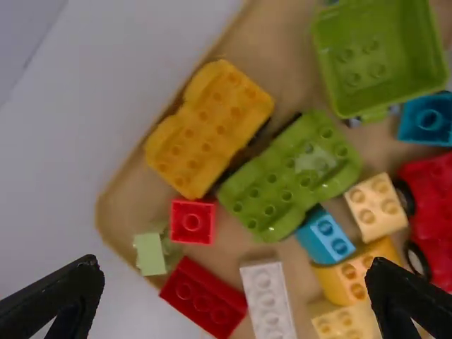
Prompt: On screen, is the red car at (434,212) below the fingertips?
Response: No.

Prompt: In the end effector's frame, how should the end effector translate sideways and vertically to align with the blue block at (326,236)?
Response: To line the gripper up with the blue block at (326,236) in its own frame, it should move 66 mm to the right and 53 mm down.

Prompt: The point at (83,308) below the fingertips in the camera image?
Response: Yes.

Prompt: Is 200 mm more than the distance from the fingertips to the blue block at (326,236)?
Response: Yes.

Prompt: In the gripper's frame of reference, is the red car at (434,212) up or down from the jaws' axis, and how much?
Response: In the gripper frame, the vertical correction needed to align with the red car at (434,212) is 34 mm down.

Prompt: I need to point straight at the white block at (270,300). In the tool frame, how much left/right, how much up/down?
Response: The alignment correction needed for the white block at (270,300) in the gripper's frame is 29 mm to the right and 113 mm down.

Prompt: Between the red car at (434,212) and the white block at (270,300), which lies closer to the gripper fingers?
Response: Of the two candidates, the red car at (434,212) and the white block at (270,300), the one nearest the TCP is the white block.

